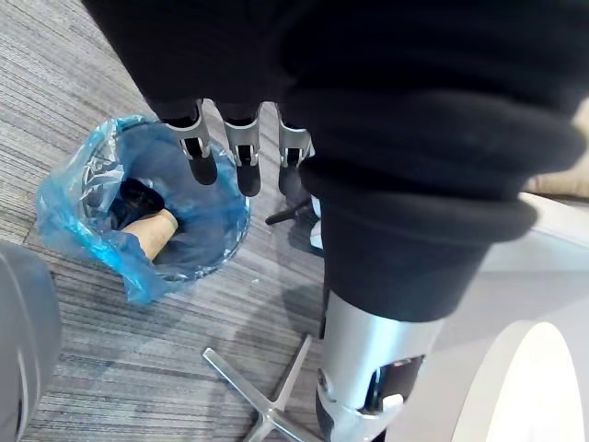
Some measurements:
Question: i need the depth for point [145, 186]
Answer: About 22.6 in.

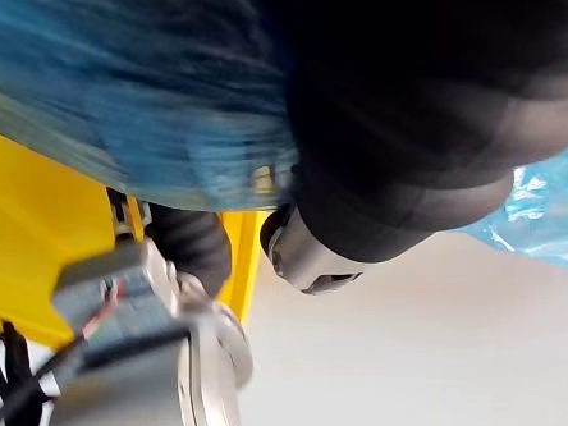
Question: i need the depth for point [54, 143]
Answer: About 4.2 in.

